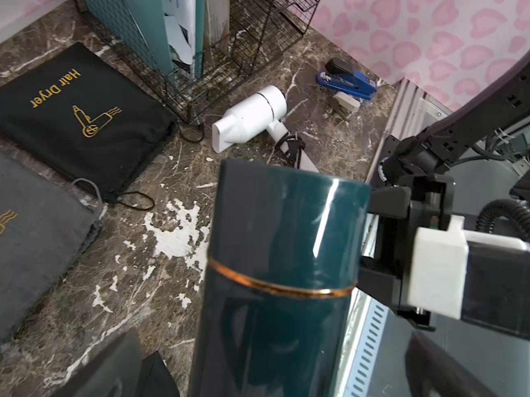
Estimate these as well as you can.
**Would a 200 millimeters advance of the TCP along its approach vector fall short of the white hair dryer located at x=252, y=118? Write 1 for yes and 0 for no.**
1

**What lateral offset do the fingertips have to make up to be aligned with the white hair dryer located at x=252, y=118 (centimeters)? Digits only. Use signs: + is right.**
-3.2

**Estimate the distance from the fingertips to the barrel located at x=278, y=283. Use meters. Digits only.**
0.025

